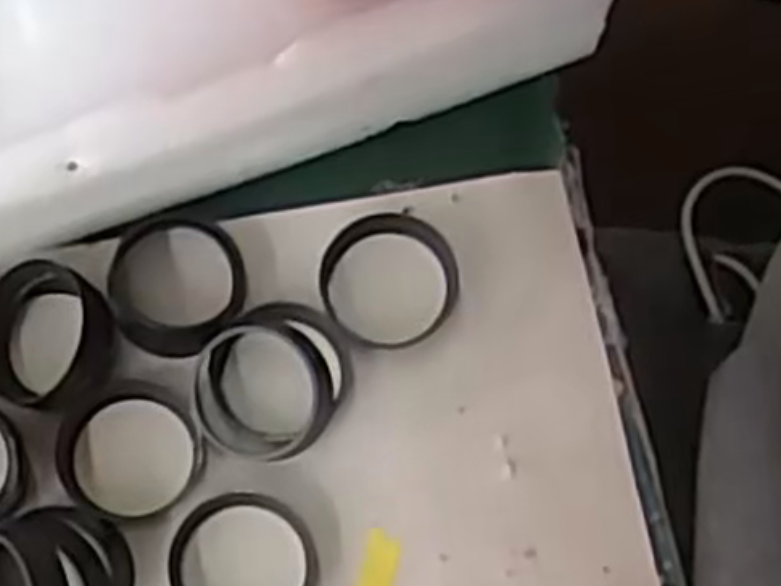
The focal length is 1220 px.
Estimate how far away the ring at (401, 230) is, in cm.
39.2
